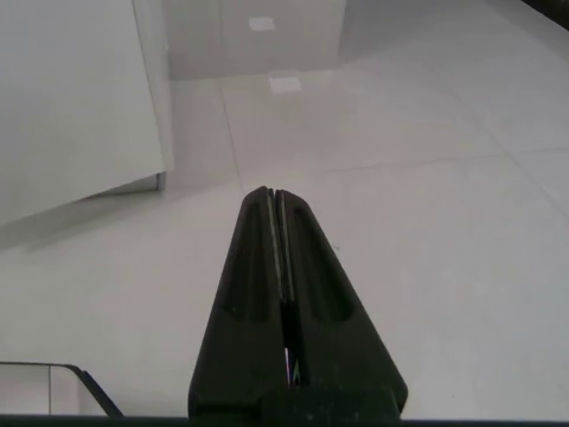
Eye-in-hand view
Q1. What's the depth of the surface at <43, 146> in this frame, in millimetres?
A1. 698 millimetres.

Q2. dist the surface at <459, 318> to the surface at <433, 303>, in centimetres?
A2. 5.3 centimetres.

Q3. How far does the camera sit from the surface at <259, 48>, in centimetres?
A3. 123.8 centimetres.

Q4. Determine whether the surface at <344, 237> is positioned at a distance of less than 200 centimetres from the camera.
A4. Yep.

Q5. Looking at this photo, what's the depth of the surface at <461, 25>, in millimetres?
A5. 1522 millimetres.

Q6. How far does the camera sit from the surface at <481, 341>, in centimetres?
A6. 76.7 centimetres.

